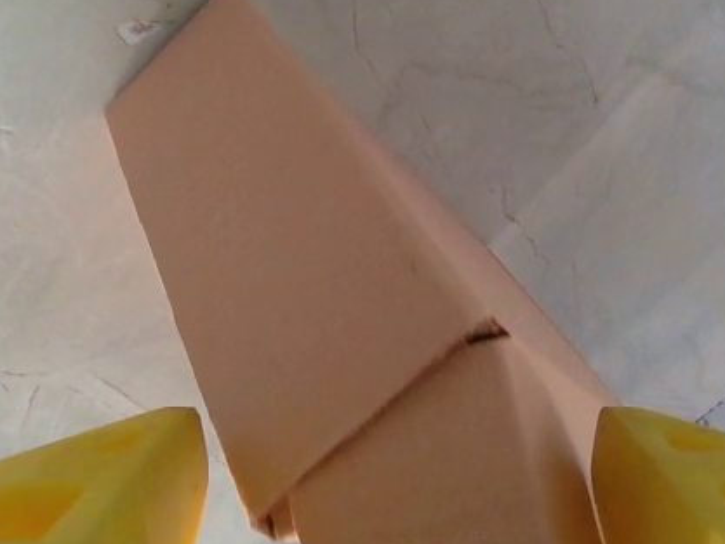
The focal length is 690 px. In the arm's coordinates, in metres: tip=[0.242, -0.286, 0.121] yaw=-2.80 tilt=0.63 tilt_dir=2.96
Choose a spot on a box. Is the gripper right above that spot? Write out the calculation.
Box: pixel (381, 374)
Where the gripper would land: (157, 85)
Offset right in the picture ≈ 0.000 m
Offset up in the picture ≈ 0.012 m (measured parallel to the ground, though from here the point appears below the landing spot)
Picture right, in the arm's axes = (cos(yaw), sin(yaw)) = (cos(-2.80), sin(-2.80)) = (-0.942, -0.335)
Picture up, in the arm's axes = (-sin(yaw), cos(yaw)) = (0.335, -0.942)
Move = offset right × picture right + offset up × picture up = 0.000 × (-0.942, -0.335) + 0.012 × (0.335, -0.942) = (0.004, -0.011) m
Goal = tip + move = (0.242, -0.286) + (0.004, -0.011) = (0.246, -0.297) m
Distance to move = √(0.004² + (-0.011)²) = 0.012 m
Lined up (within 0.02 m)? 0.012 < 0.02, so yes
